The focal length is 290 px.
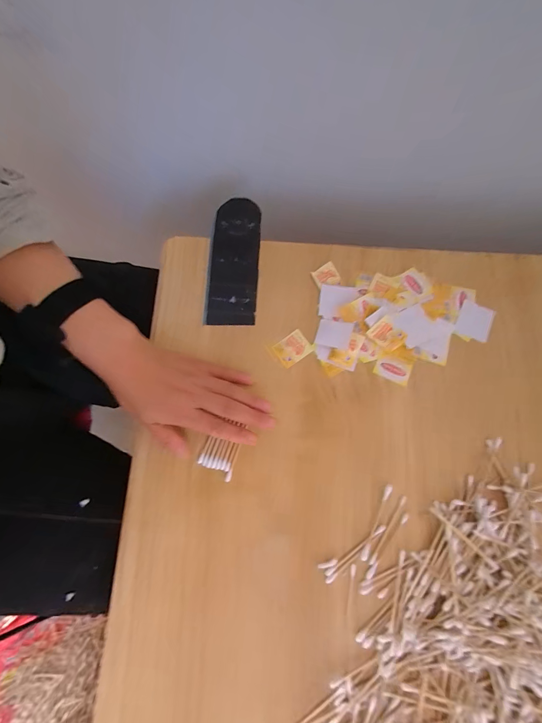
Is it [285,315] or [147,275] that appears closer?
[285,315]

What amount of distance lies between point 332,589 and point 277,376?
209 millimetres

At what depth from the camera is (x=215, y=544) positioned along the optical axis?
0.283 m

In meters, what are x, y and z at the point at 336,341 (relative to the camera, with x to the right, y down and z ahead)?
(0.074, -0.023, 0.329)

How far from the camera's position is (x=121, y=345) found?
27.3cm

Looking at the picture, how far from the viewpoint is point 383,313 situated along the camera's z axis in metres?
0.331

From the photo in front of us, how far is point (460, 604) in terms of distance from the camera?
25.8cm

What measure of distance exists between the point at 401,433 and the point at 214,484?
202 millimetres

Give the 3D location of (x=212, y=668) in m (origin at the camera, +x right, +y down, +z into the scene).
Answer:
(-0.053, 0.277, 0.264)

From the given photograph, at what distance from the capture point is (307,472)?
0.300m

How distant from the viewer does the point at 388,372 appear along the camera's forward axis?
0.328m

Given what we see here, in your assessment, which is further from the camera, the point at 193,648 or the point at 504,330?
the point at 504,330

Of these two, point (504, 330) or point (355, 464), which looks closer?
point (355, 464)

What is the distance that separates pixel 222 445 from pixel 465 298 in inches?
12.88

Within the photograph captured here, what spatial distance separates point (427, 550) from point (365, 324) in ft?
0.762

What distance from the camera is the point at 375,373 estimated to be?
32.8cm

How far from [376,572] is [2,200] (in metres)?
0.445

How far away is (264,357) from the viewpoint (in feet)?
1.078

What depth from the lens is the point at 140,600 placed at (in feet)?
0.892

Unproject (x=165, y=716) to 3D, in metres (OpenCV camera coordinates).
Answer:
(-0.093, 0.312, 0.257)

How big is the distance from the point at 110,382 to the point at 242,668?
28.3 centimetres
